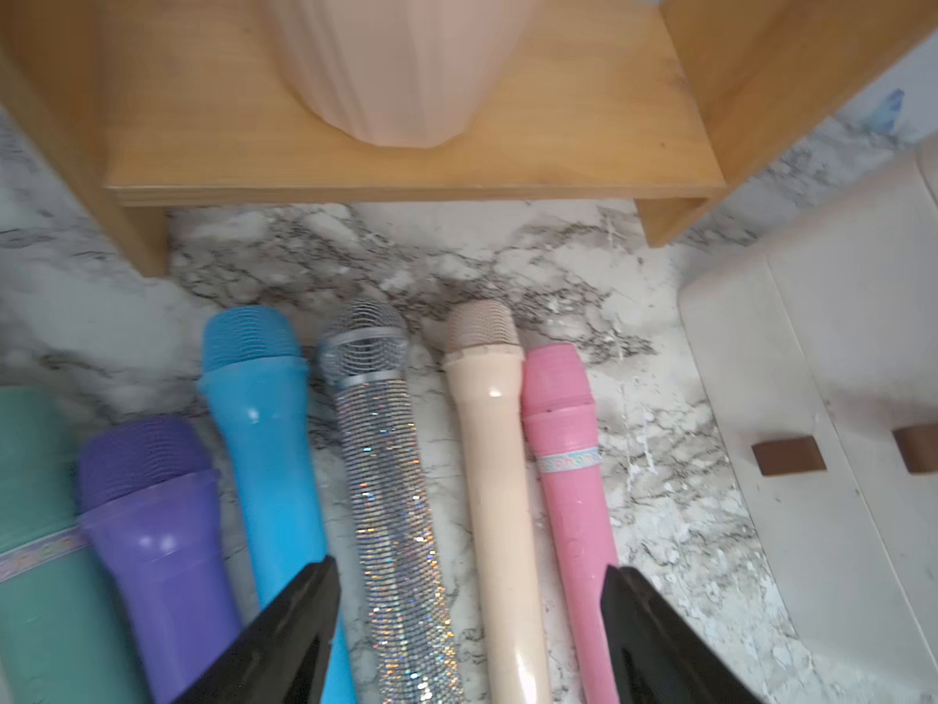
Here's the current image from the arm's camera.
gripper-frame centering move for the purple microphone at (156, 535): left: 12.6 cm; down: 4.3 cm
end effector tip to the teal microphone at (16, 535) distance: 17.9 cm
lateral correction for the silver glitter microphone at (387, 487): left
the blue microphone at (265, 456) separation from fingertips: 13.2 cm
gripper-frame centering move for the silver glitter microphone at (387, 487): left: 4.0 cm; down: 5.4 cm
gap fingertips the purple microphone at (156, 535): 14.1 cm
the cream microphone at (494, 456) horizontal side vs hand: right
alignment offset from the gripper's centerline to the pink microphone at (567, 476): right: 5.7 cm; down: 7.0 cm
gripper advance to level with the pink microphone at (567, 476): 11.2 cm
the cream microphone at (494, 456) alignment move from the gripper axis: right: 1.4 cm; down: 5.6 cm
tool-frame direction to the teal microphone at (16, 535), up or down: down
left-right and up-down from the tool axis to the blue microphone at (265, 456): left: 9.6 cm; down: 3.4 cm
